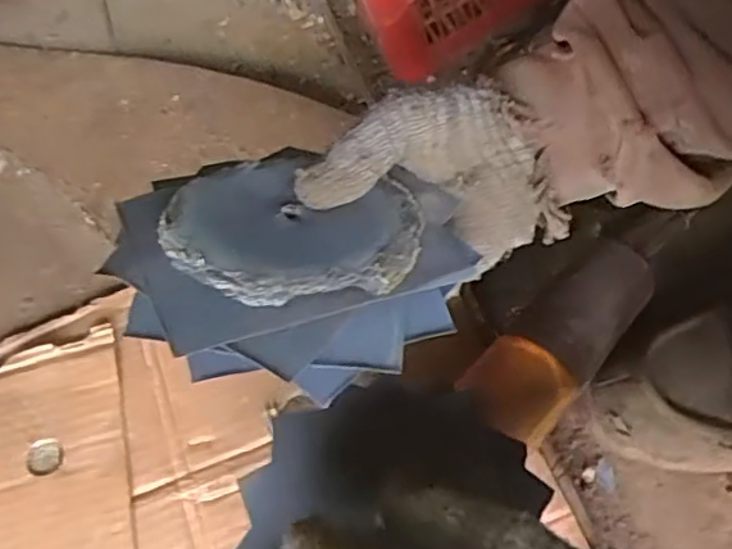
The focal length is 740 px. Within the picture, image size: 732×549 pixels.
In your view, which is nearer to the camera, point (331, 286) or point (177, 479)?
point (331, 286)

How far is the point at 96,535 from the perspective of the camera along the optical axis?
1.515 feet

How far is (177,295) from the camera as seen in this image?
31.6 cm

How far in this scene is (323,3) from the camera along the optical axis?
66.8 centimetres

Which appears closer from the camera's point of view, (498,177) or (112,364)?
(498,177)

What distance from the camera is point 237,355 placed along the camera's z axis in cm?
30.0

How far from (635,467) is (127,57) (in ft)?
1.74

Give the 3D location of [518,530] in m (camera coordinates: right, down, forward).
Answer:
(0.061, 0.102, 0.296)

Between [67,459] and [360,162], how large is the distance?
291 millimetres

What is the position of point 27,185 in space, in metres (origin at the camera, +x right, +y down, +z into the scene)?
(-0.277, -0.073, 0.607)

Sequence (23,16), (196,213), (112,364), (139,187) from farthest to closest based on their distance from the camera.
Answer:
1. (23,16)
2. (139,187)
3. (112,364)
4. (196,213)

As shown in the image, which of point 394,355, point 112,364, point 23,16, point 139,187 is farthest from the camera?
point 23,16

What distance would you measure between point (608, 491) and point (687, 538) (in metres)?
0.06

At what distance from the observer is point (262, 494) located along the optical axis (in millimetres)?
392

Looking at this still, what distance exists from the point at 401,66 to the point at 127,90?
23.5 centimetres

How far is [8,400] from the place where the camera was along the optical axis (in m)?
0.51

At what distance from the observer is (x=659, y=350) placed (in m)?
0.48

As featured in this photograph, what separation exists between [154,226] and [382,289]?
113mm

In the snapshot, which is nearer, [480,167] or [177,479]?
[480,167]

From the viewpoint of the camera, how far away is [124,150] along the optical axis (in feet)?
1.99

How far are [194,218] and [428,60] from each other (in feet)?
1.16

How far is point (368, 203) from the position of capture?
365 mm

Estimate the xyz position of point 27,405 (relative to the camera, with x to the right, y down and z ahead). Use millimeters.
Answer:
(-231, 90, 506)
